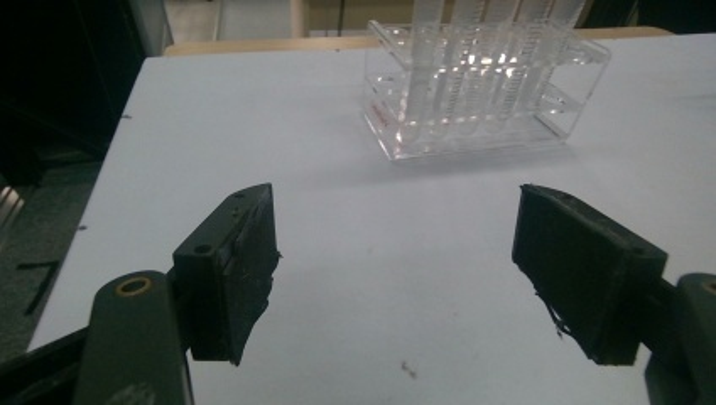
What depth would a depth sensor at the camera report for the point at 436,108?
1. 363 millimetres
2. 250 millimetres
2
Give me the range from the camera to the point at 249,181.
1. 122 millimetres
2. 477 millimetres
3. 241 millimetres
3
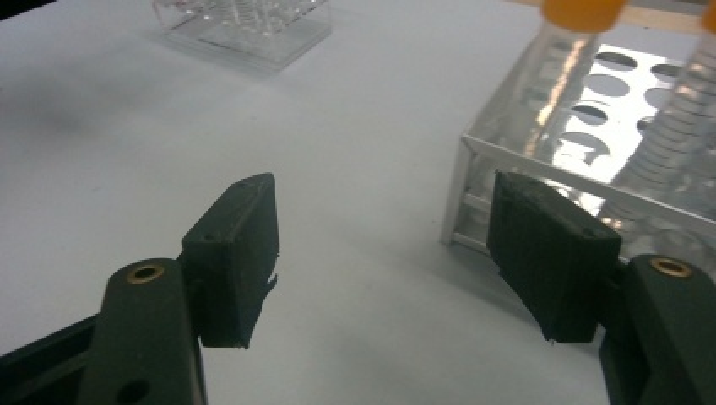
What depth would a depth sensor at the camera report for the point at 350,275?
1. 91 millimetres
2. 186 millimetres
2
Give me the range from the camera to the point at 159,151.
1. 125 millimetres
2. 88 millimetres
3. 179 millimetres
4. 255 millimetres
4
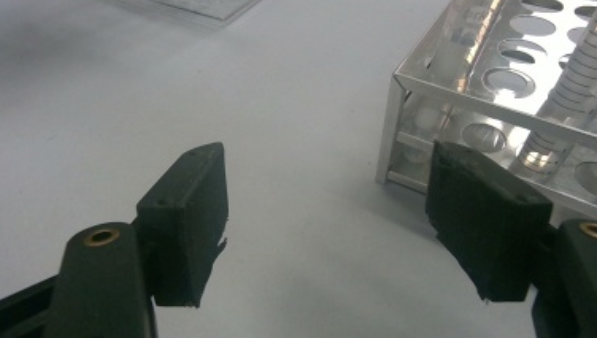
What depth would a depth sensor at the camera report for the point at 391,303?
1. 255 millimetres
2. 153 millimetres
2
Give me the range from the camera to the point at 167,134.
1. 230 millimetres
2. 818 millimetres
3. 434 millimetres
1
